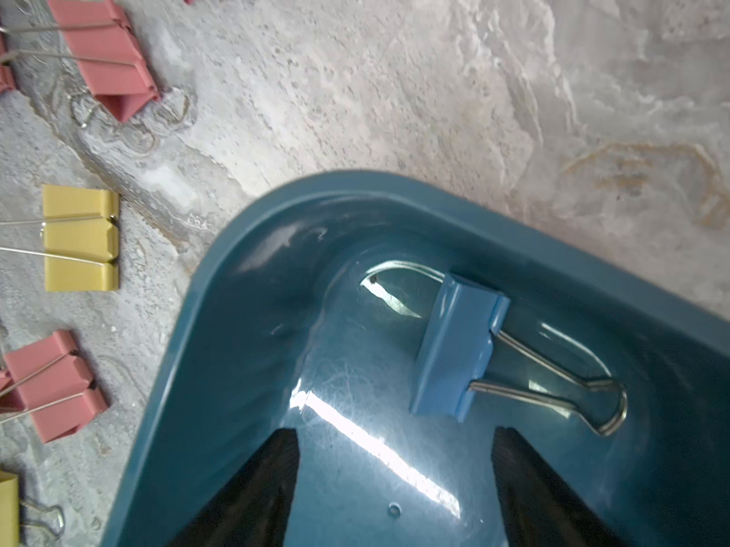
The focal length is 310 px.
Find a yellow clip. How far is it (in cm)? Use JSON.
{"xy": [88, 240], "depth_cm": 15.4}
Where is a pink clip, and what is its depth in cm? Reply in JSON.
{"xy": [121, 86], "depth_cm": 14.2}
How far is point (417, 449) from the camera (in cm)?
13.6
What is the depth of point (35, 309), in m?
0.182
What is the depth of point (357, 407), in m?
0.141
